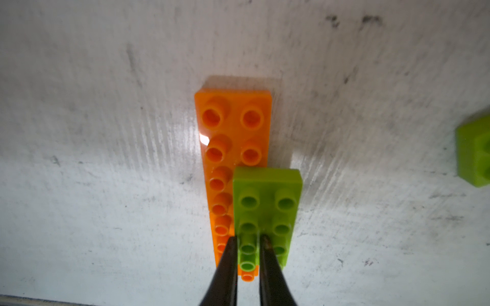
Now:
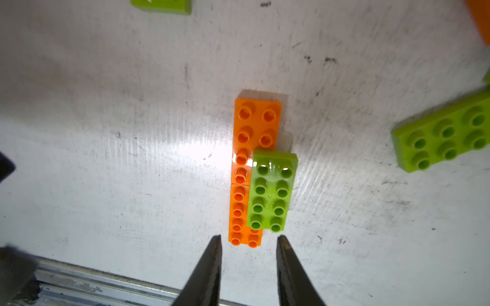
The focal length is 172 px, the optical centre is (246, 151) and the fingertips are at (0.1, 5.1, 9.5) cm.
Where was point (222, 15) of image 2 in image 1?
out of view
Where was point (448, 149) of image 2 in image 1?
out of view
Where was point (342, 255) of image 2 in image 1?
[367, 276]
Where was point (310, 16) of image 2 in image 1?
out of view
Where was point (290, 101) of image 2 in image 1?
[303, 95]
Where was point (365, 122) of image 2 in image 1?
[418, 118]
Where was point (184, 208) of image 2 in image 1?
[166, 241]
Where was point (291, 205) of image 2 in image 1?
[304, 231]
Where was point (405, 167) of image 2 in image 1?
[473, 180]
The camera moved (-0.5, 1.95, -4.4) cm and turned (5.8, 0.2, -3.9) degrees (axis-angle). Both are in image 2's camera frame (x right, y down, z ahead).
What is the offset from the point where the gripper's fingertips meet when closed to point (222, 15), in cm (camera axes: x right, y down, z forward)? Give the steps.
Same point in image 1: out of view, so can't triangulate
Estimated depth ≈ 10.9 cm
Right of the camera ≈ -1.5 cm
Down from the camera ≈ -8.0 cm
From the fingertips = (right, down, depth) − fingertips = (-1.5, -8.0, 10.9) − (0.1, 5.1, 9.5) = (-1.6, -13.1, 1.4) cm
Would the fingertips close on that exact spot? no
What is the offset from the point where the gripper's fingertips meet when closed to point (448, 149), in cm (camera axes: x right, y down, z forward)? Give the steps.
Same point in image 1: out of view, so can't triangulate
Estimated depth ≈ 11.5 cm
Right of the camera = (x − centre x) × depth / focal length = (448 − 246) × 11.5 / 172 = 13.5 cm
Down from the camera = (y − centre y) × depth / focal length = (149 − 151) × 11.5 / 172 = -0.1 cm
From the fingertips = (right, down, depth) − fingertips = (13.5, -0.1, 11.5) − (0.1, 5.1, 9.5) = (13.4, -5.2, 2.0) cm
Would the fingertips close on that exact spot? no
